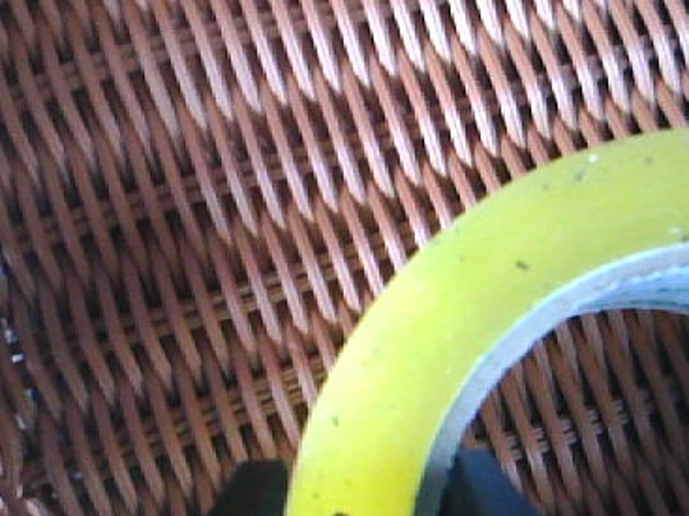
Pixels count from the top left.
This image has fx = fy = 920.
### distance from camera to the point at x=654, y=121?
In camera coordinates, the point at x=654, y=121 has a depth of 18.2 centimetres.

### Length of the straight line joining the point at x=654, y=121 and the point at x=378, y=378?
The 3D distance between the point at x=654, y=121 and the point at x=378, y=378 comes to 10.8 centimetres.

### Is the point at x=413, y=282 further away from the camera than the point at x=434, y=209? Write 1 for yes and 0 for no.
0

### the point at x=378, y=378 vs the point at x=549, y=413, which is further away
In terms of distance to the camera, between the point at x=378, y=378 and the point at x=549, y=413 the larger belongs to the point at x=549, y=413.

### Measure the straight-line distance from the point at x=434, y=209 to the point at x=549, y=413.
The point at x=549, y=413 lies at a distance from the point at x=434, y=209 of about 4.6 centimetres.

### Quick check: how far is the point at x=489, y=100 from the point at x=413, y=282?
The actual distance between the point at x=489, y=100 and the point at x=413, y=282 is close to 9.2 centimetres.

